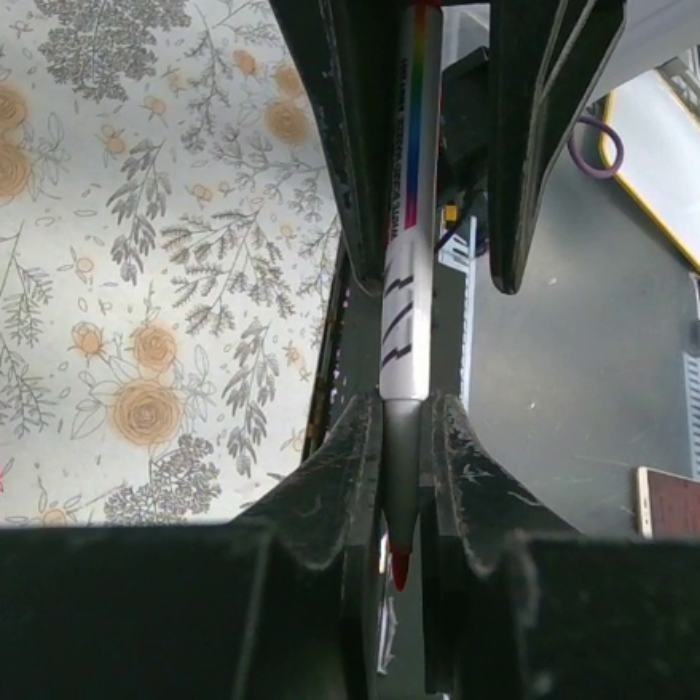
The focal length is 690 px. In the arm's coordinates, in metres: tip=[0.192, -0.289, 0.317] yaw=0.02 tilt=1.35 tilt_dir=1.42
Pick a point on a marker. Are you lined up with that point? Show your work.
Marker: at (410, 257)
Going straight down, the gripper lands at: (78, 544)
Gap right in the picture ≈ -0.014 m, after correcting for the viewing angle (in raw pixels, the point is right of the landing spot)
Gap up in the picture ≈ 0.025 m
Picture right, in the arm's axes = (cos(yaw), sin(yaw)) = (cos(0.02), sin(0.02)) = (1.000, 0.020)
Picture up, in the arm's axes = (-sin(yaw), cos(yaw)) = (-0.020, 1.000)
Move = gap right × picture right + gap up × picture up = -0.014 × (1.000, 0.020) + 0.025 × (-0.020, 1.000) = (-0.015, 0.025) m
Target = tip + move = (0.192, -0.289) + (-0.015, 0.025) = (0.177, -0.264) m
Length of the move = √((-0.015)² + 0.025²) = 0.029 m
Lined up (within 0.02 m)? 0.029 ≥ 0.02, so no
